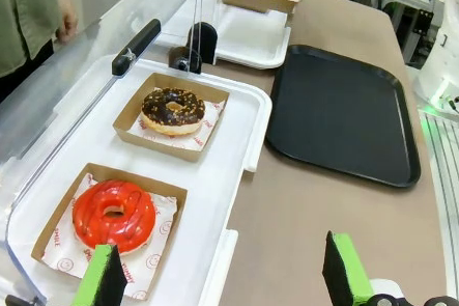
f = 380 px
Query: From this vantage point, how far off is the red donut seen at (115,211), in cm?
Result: about 43.2 cm
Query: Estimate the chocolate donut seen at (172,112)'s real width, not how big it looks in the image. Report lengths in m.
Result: about 0.094 m
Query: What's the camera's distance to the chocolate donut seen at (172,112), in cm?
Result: about 56.4 cm
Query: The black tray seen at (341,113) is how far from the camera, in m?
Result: about 0.673 m
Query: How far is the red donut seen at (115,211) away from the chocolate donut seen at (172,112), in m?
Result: about 0.192 m
